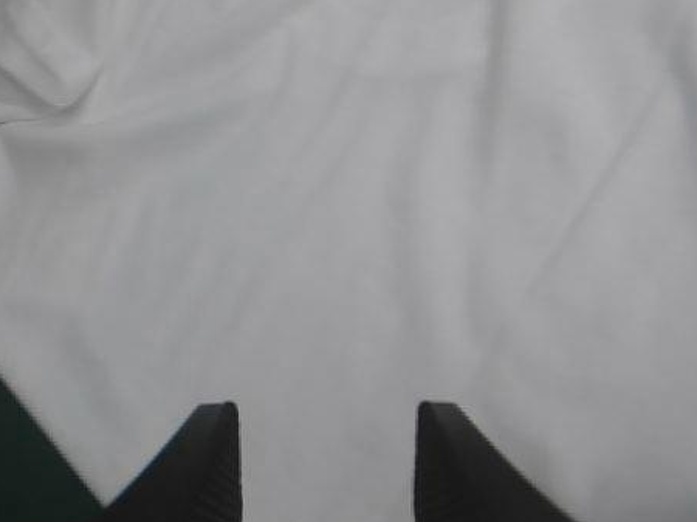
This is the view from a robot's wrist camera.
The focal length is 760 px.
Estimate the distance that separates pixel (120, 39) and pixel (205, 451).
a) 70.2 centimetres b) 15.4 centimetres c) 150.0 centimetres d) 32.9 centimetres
d) 32.9 centimetres

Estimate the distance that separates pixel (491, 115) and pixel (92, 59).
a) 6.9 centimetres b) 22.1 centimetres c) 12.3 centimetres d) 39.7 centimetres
b) 22.1 centimetres

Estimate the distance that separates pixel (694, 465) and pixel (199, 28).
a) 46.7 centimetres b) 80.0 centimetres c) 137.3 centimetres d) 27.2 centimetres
d) 27.2 centimetres

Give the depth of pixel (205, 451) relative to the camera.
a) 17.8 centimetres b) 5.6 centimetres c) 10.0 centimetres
c) 10.0 centimetres

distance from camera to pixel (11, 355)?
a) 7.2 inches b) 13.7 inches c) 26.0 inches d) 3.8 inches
b) 13.7 inches

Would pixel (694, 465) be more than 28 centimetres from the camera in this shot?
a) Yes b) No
b) No

